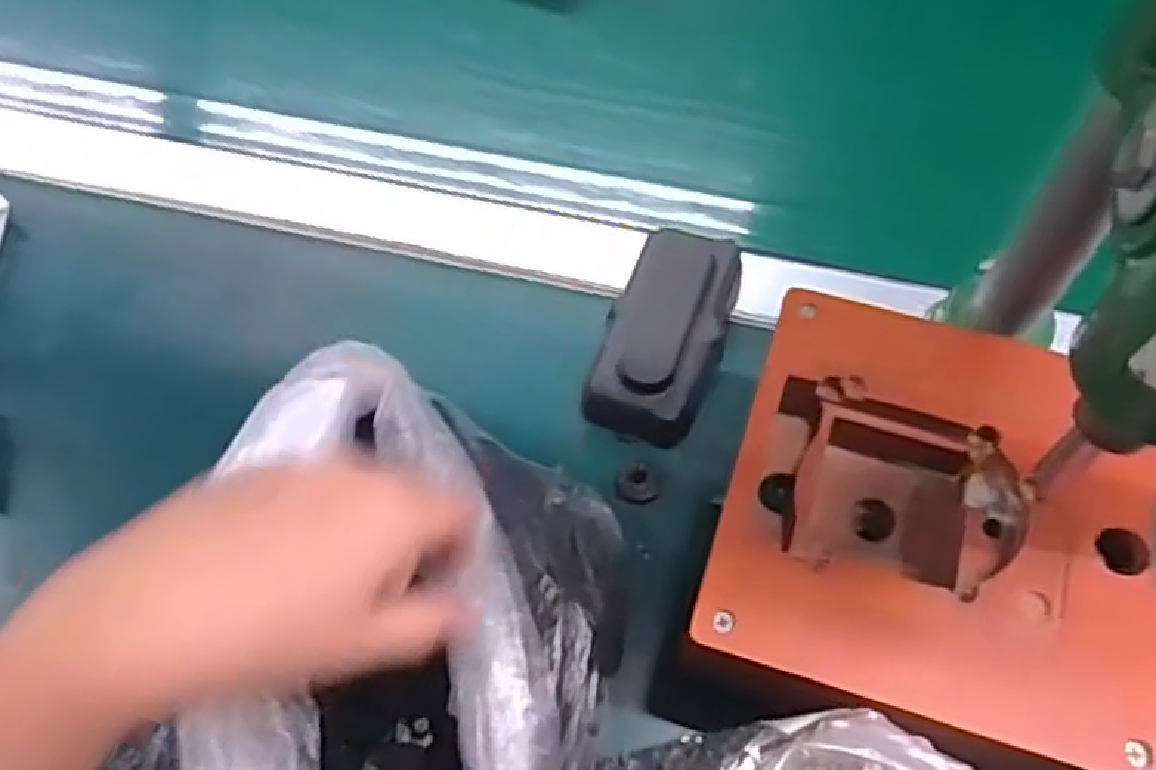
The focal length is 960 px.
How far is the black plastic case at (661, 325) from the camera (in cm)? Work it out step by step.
Endpoints: (700, 235), (629, 438)
Actual span ≈ 9.9 cm
Span in the image = √((700 - 629)² + (438 - 235)²) = 215 px
Depth = focal length × actual span / span in the image = 960 × 9.9 / 215 = 44.2 cm
